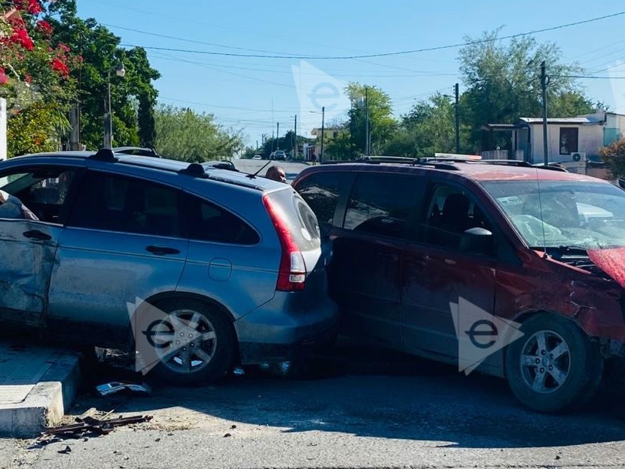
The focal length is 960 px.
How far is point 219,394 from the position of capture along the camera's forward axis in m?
7.35

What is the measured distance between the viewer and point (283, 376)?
7.94 m

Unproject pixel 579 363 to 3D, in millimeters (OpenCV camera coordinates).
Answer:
(1864, 900, 6628)

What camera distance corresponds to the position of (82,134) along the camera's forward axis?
47863 mm

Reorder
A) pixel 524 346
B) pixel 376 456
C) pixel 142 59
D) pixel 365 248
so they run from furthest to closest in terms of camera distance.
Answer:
pixel 142 59, pixel 365 248, pixel 524 346, pixel 376 456

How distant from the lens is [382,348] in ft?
29.8

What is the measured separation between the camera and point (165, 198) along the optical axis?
7.63m

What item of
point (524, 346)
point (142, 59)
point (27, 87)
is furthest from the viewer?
point (142, 59)

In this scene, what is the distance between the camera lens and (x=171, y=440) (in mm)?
6120

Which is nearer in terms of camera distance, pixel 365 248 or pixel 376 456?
pixel 376 456

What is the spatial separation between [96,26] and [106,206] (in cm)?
4590

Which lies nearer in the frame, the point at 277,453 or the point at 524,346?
the point at 277,453

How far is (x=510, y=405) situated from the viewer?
283 inches

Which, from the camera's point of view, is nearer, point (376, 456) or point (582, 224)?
point (376, 456)

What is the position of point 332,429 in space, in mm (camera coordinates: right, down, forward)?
(136, 1319, 6461)

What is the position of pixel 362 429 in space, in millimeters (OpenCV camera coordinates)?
(342, 1321, 6490)

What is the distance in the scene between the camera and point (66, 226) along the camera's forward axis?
7.66 meters

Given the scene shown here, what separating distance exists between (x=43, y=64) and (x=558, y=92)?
2249 inches

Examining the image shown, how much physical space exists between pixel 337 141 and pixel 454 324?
2600 inches

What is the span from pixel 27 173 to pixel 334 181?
9.12 feet

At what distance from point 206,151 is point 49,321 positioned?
58642mm

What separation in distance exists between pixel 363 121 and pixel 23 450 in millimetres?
70372

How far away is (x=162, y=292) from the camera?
7366mm
